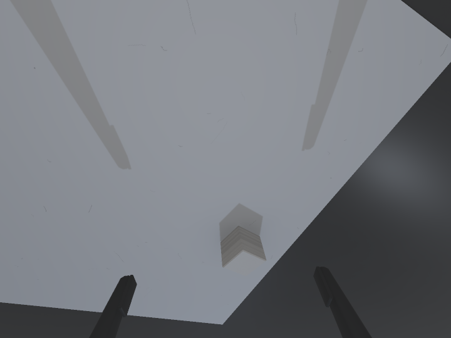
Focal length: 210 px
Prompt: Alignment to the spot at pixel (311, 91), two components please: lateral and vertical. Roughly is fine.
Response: 5 centimetres right, then 9 centimetres up

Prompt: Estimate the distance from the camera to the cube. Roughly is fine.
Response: roughly 16 centimetres

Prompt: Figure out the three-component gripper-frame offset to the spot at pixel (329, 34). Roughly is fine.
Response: 6 centimetres right, then 12 centimetres up, then 5 centimetres forward

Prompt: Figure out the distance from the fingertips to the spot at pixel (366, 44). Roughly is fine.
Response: roughly 15 centimetres

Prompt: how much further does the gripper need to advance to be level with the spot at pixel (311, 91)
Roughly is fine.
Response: roughly 5 centimetres

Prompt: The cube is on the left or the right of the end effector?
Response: right

